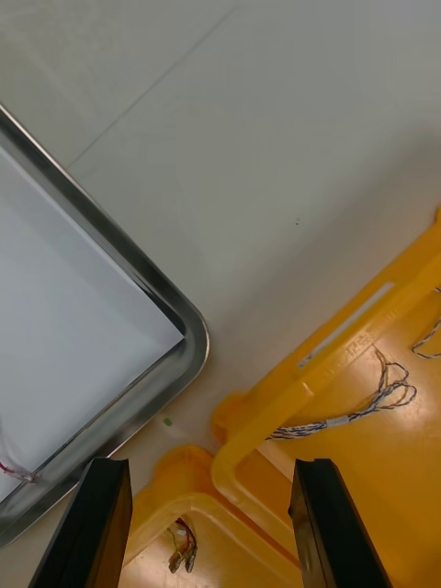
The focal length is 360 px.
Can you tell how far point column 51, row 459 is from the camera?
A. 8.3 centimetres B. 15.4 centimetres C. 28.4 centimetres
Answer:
C.
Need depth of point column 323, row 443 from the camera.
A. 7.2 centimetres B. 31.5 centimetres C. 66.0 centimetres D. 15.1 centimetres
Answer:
B.
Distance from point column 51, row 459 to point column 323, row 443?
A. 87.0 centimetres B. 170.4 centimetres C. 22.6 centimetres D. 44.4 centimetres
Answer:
C.
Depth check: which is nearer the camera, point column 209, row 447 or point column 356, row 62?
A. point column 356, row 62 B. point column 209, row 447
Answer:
A.
